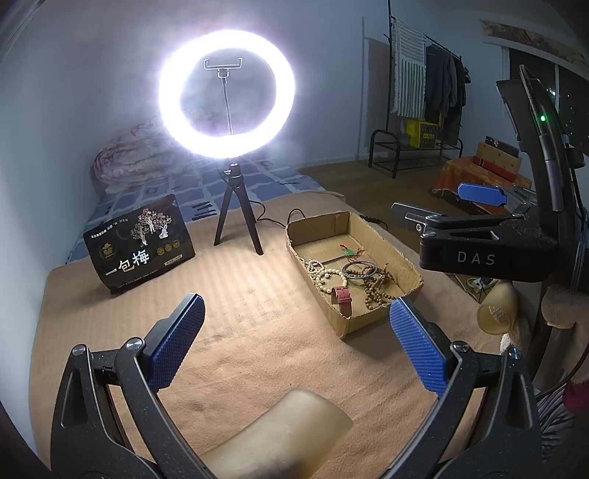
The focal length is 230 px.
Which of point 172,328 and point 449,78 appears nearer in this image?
point 172,328

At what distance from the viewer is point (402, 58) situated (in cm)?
136.8

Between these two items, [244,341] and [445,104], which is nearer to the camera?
[244,341]

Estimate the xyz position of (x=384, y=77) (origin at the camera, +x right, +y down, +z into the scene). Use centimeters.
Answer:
(93.3, -162.0, 183.5)

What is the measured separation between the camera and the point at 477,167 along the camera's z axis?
4.318ft

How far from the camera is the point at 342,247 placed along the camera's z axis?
19.84 inches

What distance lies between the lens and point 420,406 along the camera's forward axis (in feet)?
0.70

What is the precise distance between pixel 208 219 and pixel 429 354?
0.65 m

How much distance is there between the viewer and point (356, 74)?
1.72m

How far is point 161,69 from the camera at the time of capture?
1.01m

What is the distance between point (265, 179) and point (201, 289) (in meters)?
0.61

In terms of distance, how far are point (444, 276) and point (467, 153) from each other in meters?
2.93

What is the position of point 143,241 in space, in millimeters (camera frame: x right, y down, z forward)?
(-324, 18, 408)

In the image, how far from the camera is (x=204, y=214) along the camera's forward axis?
2.256 ft

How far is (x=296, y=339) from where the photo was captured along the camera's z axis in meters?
0.33

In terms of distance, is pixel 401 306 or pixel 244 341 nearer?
pixel 401 306

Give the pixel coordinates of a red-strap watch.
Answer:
[341, 299]

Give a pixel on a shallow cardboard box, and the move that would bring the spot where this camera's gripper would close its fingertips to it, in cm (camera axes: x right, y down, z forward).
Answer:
(375, 235), offset (17.0, -2.8, 33.0)

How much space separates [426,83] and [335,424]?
2549mm
